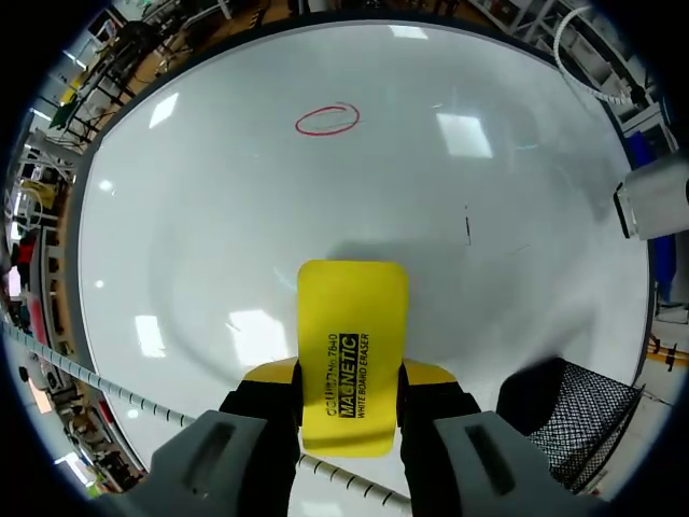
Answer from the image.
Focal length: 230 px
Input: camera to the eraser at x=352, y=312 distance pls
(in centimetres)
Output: Approximately 9.0 cm.
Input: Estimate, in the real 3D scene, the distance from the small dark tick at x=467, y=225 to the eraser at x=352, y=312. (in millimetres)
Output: My estimate is 89 mm.
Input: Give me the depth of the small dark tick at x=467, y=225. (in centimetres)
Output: 12.3 cm.
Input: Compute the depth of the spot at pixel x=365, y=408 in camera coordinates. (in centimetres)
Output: Maybe 8.6 cm.
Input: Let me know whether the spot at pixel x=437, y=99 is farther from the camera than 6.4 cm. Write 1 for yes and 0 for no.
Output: 1
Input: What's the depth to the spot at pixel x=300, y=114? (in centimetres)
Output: 13.0 cm or so.
